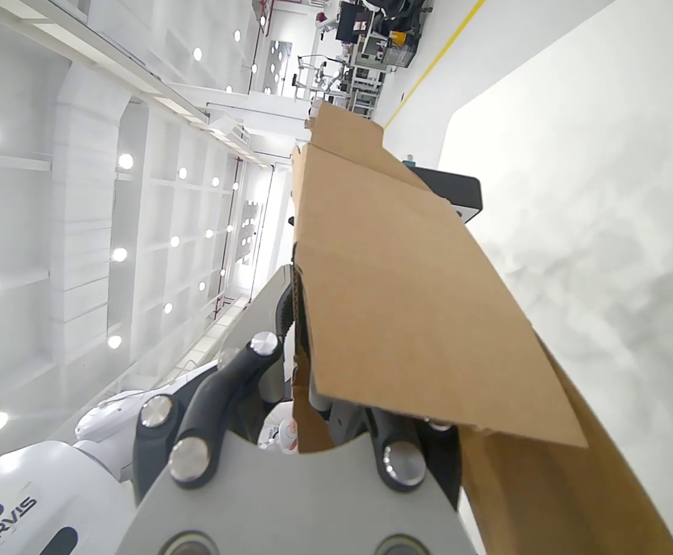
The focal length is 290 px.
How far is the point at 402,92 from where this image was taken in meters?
3.23

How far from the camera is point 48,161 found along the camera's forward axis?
2809 millimetres

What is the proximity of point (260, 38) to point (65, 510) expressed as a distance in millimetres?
7514

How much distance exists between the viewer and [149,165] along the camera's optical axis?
12.964 ft

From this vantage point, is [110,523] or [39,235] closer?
[110,523]

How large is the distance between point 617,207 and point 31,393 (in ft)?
15.54

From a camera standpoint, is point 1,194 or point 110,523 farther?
point 1,194

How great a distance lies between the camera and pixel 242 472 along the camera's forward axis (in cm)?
5.5

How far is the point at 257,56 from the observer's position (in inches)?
216.70

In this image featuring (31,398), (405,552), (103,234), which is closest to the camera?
(405,552)

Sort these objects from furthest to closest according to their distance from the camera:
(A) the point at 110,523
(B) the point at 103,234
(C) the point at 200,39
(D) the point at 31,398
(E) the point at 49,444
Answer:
(C) the point at 200,39
(B) the point at 103,234
(D) the point at 31,398
(E) the point at 49,444
(A) the point at 110,523

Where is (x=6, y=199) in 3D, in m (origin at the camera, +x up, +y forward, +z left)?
(0.798, 2.446, 3.450)

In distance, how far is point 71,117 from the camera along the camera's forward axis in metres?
2.85

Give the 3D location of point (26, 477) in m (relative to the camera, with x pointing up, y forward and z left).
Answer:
(-0.229, 0.269, 0.346)

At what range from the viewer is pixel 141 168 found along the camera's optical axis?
12.499 feet

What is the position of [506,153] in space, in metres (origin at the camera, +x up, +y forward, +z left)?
(0.175, 0.396, -0.237)

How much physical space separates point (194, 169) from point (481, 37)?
4.92 metres

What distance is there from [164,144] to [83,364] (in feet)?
11.36

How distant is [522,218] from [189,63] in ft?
18.82

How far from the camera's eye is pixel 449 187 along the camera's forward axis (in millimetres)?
216

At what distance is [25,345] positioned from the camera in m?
2.83

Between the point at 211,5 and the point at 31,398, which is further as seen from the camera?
the point at 211,5

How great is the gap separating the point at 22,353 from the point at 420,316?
4619 mm
